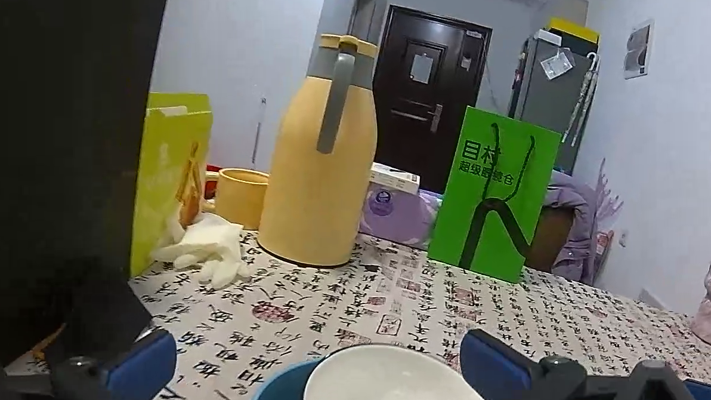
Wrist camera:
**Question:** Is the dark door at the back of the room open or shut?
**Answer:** Shut

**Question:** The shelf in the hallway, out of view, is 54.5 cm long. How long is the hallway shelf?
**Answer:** 54.5 cm

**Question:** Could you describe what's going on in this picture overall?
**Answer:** A table in a room with pale walls holds a tall yellow jug with a grey handle, a bright green bag, a white glove and a few other items. A white bowl-like object sits at the near edge between parts of the gripper. Behind the table are a dark door and a tall grey cabinet with things on top.

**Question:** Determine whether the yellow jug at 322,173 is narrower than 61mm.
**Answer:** no

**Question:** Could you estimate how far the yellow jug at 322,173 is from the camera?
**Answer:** 578mm.

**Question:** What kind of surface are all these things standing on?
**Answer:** They are on a table with a pale covering printed with dark Chinese characters and reddish seal-like marks.

